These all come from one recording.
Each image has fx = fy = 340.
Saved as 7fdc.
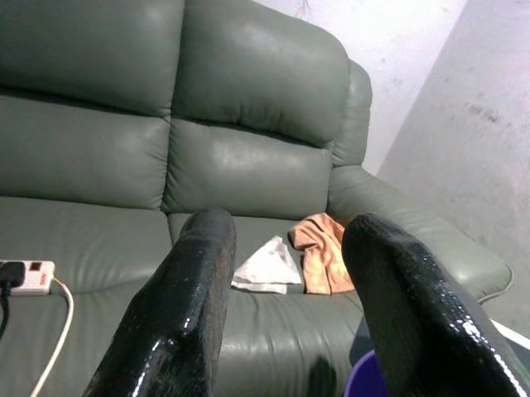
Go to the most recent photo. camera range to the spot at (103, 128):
34.1 inches
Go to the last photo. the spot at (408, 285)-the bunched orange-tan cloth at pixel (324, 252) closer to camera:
The spot at (408, 285)
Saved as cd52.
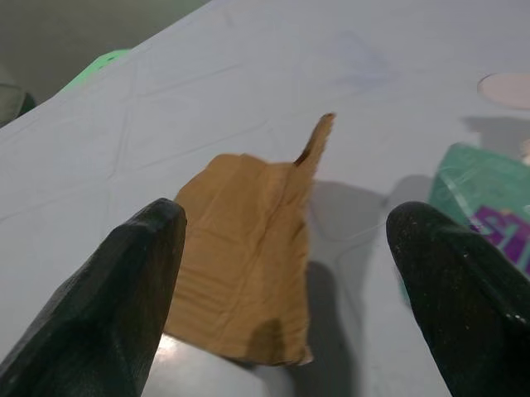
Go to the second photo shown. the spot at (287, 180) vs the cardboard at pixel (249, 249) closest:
The cardboard at pixel (249, 249)
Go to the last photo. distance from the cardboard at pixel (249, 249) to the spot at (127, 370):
4.0 inches
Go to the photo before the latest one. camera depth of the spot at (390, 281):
2.8 inches
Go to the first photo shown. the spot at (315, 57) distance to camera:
39.2 inches
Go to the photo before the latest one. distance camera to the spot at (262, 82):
36.7 inches
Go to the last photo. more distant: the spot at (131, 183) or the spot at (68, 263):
The spot at (131, 183)
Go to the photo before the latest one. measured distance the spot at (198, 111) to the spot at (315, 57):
15.1 inches
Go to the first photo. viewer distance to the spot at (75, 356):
18.8 inches
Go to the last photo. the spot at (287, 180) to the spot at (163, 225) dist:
4.6 inches
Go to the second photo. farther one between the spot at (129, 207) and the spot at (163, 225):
The spot at (129, 207)
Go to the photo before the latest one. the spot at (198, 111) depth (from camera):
36.6 inches
